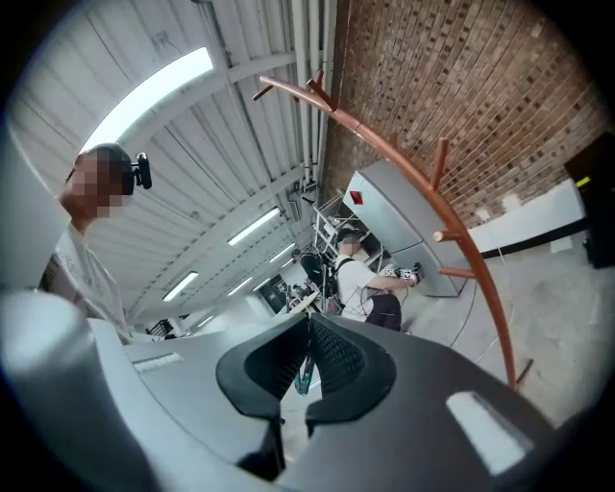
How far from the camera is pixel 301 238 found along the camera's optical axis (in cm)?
520.0

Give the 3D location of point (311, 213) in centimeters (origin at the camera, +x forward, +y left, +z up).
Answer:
(446.2, -9.0, 96.0)

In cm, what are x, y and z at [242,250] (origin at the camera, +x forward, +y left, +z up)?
(400.2, 193.6, -17.3)

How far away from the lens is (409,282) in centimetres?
100.6

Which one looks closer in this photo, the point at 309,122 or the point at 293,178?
the point at 309,122

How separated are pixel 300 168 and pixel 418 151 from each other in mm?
2174

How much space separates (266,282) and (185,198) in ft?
12.252

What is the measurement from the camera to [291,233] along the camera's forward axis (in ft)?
16.048

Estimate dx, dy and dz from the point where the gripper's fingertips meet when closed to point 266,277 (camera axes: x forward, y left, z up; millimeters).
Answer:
(4704, 1451, -1080)

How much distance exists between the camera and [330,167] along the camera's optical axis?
2479 mm

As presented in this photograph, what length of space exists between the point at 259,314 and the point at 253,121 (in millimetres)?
5114

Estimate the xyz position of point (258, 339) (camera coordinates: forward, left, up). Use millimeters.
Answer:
(67, 27, -51)

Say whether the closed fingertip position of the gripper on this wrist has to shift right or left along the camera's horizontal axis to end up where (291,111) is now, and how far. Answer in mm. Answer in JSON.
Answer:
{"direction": "left", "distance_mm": 238}

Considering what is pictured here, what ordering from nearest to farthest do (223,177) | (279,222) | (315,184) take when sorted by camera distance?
(223,177) < (315,184) < (279,222)

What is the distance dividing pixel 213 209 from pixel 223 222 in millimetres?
366

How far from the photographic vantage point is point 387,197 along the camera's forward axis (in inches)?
44.38

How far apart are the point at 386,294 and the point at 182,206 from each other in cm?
277.7

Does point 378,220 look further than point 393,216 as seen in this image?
Yes

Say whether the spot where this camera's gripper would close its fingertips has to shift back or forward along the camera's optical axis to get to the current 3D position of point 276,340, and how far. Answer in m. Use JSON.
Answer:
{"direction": "back", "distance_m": 0.036}

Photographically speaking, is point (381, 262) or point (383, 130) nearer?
point (383, 130)

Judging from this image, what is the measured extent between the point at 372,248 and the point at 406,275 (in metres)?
2.002

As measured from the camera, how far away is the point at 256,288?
4.727 metres

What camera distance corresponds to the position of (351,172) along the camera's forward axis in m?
2.104

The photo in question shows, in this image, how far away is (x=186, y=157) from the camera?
1.240 metres

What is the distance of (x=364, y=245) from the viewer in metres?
2.998

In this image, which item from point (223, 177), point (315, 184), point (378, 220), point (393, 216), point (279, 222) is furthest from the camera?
point (279, 222)

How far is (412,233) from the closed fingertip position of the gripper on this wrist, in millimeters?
1312
